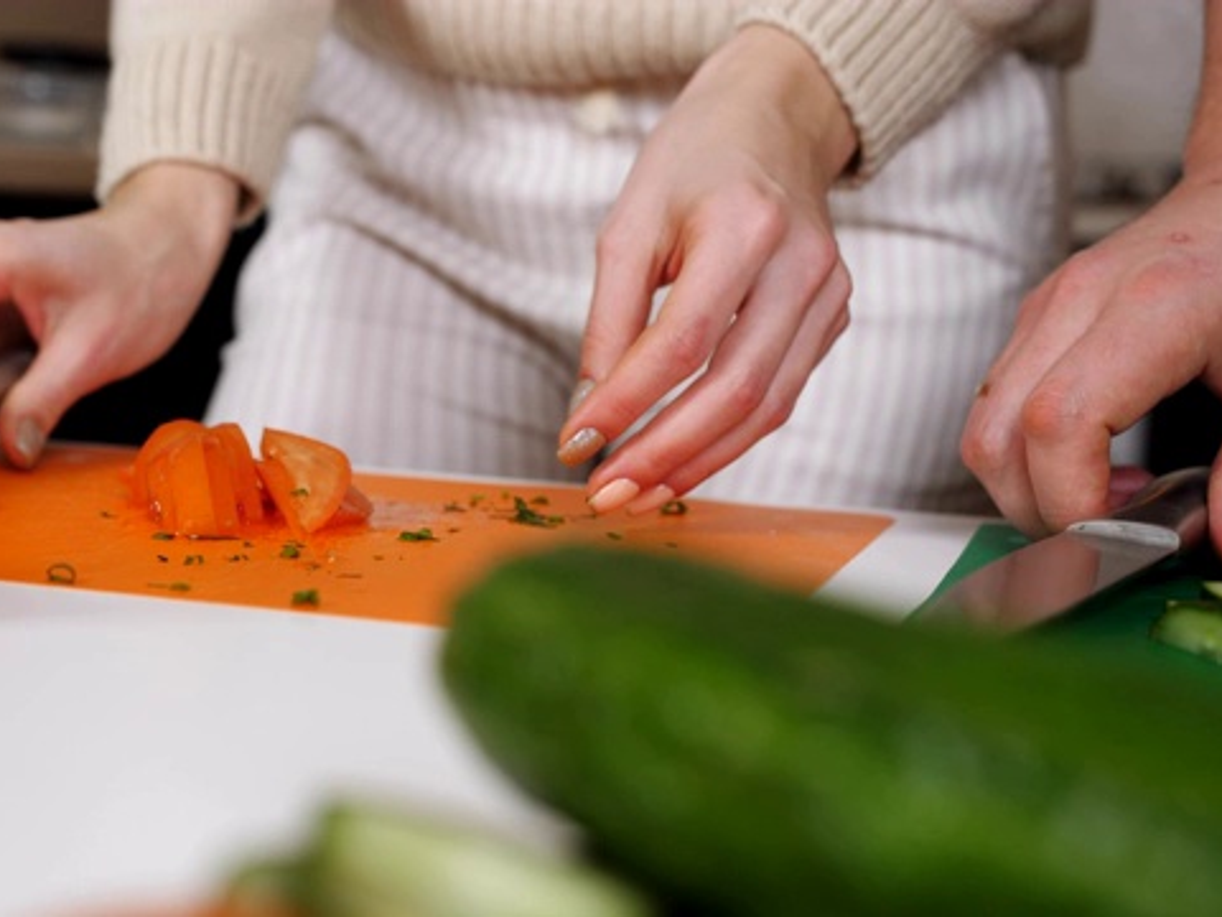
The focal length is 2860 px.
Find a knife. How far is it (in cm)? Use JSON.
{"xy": [1078, 559], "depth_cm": 91.6}
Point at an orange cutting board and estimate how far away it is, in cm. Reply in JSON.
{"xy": [276, 561], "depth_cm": 97.7}
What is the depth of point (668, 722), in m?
0.571
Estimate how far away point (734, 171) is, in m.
1.042
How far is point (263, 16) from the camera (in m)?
1.335
